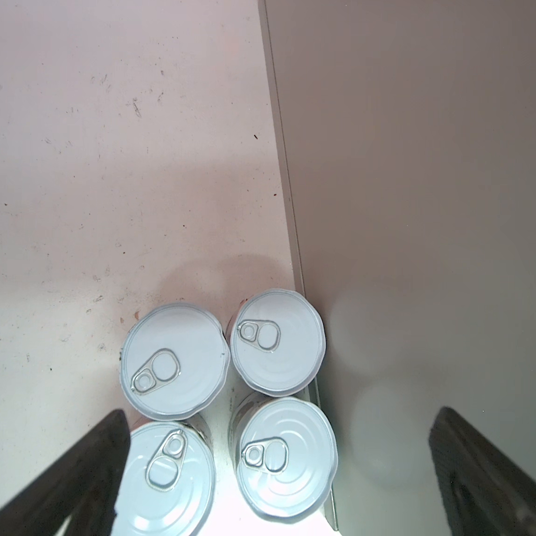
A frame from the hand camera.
How far from the camera would you say the lid at <175, 354> is? No need to be exact. -> 221 mm
How much jaw opening does the lid at <175, 354> require? No need to be exact. -> 73 mm
